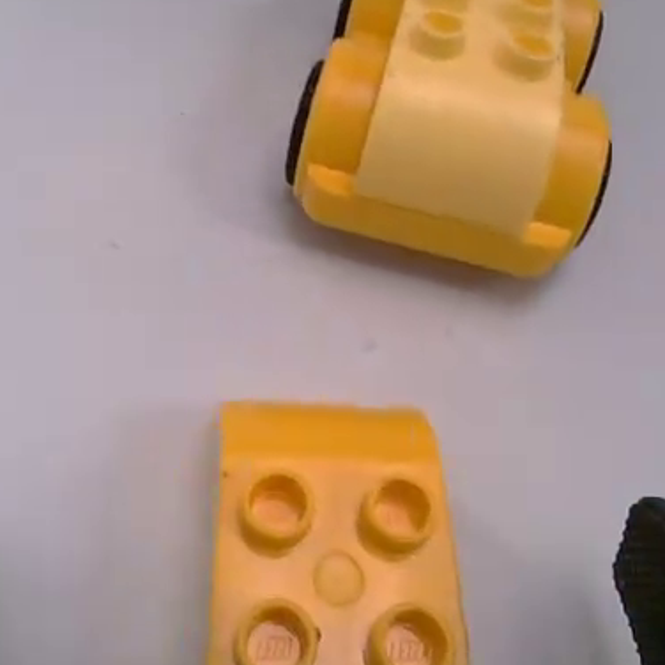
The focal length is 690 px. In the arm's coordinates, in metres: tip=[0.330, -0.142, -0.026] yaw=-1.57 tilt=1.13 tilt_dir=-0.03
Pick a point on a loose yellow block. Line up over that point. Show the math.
Loose yellow block: pixel (336, 630)
Spot straight below the gripper: (291, 542)
Gap right in the image ≈ 0.005 m
Gap up in the image ≈ -0.013 m
Image right, in the arm's axes = (cos(yaw), sin(yaw)) = (cos(-1.57), sin(-1.57)) = (0.001, -1.000)
Image up, in the arm's axes = (-sin(yaw), cos(yaw)) = (1.000, 0.001)
Move = gap right * image right + gap up * image up = 0.005 * (0.001, -1.000) + (-0.013) * (1.000, 0.001) = (-0.013, -0.005) m
Goal = tip + move = (0.330, -0.142) + (-0.013, -0.005) = (0.317, -0.147) m
Distance to move = sqrt((-0.013)^2 + (-0.005)^2) = 0.014 m
Lined up before moving (within 0.02 m)? 0.014 < 0.02, so yes
